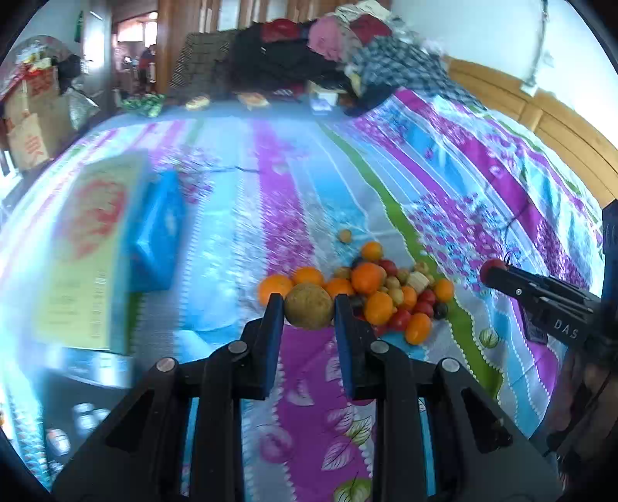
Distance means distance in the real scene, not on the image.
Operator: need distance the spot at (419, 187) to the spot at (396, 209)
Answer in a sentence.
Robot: The estimated distance from the spot at (396, 209) to the spot at (419, 187) is 6.5 inches.
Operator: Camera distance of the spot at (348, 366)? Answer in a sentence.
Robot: From where the picture was taken, the spot at (348, 366) is about 2.9 inches away.
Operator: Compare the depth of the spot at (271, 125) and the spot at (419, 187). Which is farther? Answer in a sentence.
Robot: Given the spot at (271, 125) and the spot at (419, 187), the farther one from the lens is the spot at (271, 125).
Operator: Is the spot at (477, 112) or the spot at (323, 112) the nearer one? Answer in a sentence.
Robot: Weighing the spot at (477, 112) against the spot at (323, 112) for camera distance, the nearer is the spot at (477, 112).
